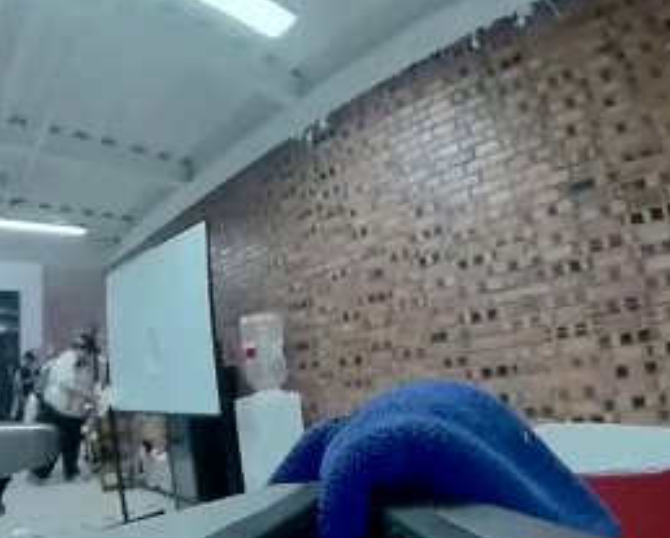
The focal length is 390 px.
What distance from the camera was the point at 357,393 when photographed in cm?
246.6

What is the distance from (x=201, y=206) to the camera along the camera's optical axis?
4075mm

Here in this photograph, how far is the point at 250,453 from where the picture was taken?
8.016 feet

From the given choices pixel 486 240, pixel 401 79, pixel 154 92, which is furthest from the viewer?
pixel 154 92

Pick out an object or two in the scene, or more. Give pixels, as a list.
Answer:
- soft blue terry cloth (414, 448)

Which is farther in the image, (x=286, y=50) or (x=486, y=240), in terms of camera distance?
(x=286, y=50)

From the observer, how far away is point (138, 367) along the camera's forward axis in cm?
249.9

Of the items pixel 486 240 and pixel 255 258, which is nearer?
pixel 486 240

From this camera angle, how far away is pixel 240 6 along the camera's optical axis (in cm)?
185.7

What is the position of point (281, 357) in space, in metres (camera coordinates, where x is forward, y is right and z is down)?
(2.744, -0.382, 0.631)

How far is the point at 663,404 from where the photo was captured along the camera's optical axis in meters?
1.351

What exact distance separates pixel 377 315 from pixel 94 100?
315.4cm

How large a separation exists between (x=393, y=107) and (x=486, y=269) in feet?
4.162

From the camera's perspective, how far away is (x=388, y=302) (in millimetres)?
2384

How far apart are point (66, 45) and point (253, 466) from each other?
336.6 cm

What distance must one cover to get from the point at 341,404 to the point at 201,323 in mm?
1094

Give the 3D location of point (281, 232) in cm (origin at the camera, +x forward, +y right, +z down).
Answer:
(312.8, -42.8, -29.3)

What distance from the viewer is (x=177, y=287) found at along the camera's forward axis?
2272mm
